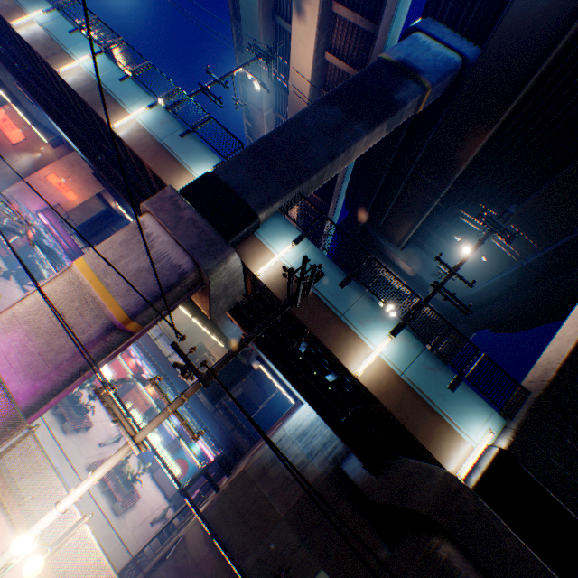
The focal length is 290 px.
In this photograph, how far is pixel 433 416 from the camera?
9391 millimetres

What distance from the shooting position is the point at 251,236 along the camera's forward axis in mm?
11578

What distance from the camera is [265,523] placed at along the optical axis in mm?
15500

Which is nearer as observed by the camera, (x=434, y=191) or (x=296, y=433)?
(x=296, y=433)

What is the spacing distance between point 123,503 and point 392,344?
71.8 feet

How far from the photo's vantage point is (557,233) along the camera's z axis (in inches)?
642

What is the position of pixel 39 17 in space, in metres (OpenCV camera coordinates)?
(-13.89, -15.10, 16.08)

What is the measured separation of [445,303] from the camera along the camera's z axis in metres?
26.4

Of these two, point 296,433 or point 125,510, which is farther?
point 125,510

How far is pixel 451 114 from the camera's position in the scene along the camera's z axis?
1636 cm

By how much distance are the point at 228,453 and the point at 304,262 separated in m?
26.7

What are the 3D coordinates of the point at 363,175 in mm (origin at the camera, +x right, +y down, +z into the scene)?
(5974, -9088, 23172)

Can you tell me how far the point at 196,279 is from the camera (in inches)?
421

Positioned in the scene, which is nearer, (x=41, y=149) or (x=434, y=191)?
(x=434, y=191)

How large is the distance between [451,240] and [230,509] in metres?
24.8

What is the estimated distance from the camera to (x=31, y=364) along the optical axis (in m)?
8.98

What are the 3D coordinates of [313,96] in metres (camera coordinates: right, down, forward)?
(1.91, -14.84, 22.25)

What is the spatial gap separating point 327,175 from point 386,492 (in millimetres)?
12696

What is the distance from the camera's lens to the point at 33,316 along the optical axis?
31.2ft

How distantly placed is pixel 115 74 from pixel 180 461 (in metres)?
29.3

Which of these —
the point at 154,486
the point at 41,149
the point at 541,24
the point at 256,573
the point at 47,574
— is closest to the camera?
the point at 47,574

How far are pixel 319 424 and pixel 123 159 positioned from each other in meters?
19.6

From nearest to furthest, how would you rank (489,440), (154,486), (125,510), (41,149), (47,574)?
(47,574)
(489,440)
(125,510)
(154,486)
(41,149)
